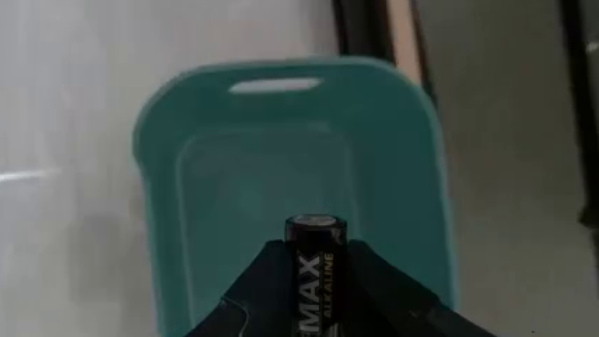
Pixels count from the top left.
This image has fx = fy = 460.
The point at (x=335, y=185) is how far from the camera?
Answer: 203 mm.
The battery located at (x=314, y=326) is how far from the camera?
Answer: 91 mm.
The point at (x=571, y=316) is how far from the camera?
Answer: 1084 mm.
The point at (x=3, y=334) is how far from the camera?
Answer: 167 mm.
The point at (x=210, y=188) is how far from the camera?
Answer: 191 mm.
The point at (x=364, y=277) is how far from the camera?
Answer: 84 mm.
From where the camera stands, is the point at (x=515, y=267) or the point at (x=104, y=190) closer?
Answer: The point at (x=104, y=190).
